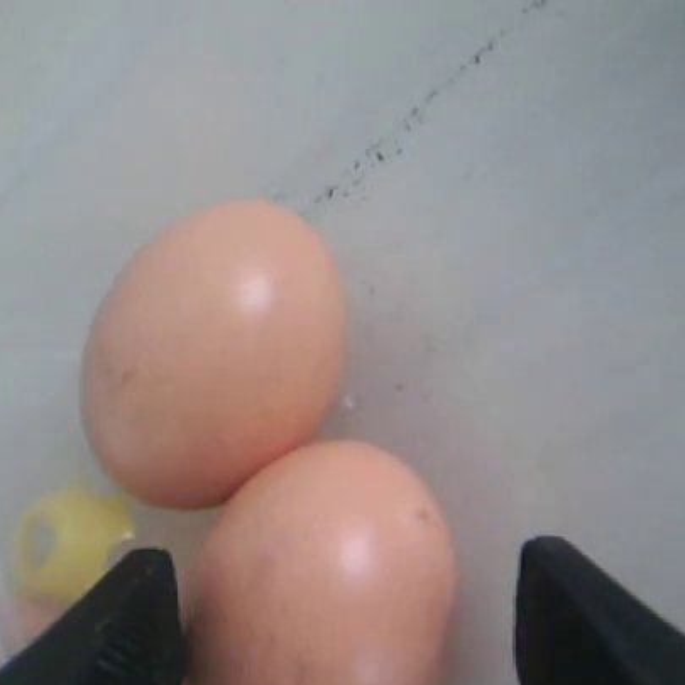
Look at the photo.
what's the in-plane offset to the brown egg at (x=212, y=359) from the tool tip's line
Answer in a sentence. 2.0 cm to the left and 3.2 cm up should do it.
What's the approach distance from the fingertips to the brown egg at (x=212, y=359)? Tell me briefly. Roughly 1.8 cm ahead of the tips.
